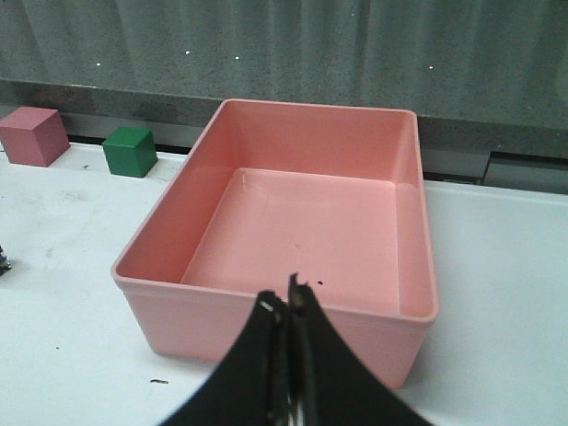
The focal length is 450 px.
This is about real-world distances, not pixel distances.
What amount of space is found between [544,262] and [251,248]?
0.312 metres

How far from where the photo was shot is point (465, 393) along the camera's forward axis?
1.233ft

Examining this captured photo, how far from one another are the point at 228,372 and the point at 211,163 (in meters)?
0.459

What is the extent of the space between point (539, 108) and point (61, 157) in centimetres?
64.1

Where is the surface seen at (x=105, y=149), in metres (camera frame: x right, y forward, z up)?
(-0.237, 0.599, 0.084)

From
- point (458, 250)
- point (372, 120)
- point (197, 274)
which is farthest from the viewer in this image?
point (372, 120)

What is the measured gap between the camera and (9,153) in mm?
631

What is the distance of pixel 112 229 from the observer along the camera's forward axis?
53.0 cm

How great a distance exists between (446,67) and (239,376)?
2.237ft

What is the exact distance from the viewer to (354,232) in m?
0.520

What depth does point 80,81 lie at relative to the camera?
0.625 m

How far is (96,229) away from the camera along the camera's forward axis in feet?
1.740

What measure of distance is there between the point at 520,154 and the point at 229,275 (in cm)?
39.2

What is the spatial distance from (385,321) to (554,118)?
39.6 centimetres

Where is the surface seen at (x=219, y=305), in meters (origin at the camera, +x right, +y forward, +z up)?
(-0.047, 0.334, -0.068)

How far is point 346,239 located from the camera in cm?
51.0

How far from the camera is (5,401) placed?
369 millimetres

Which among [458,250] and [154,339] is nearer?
[154,339]

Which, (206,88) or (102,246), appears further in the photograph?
(206,88)

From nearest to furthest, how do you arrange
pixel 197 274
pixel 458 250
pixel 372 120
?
1. pixel 197 274
2. pixel 458 250
3. pixel 372 120

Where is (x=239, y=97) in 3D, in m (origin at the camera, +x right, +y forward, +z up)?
(-0.058, 0.589, 0.152)

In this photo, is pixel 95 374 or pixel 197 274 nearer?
pixel 95 374

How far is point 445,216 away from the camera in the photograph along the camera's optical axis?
0.548 metres
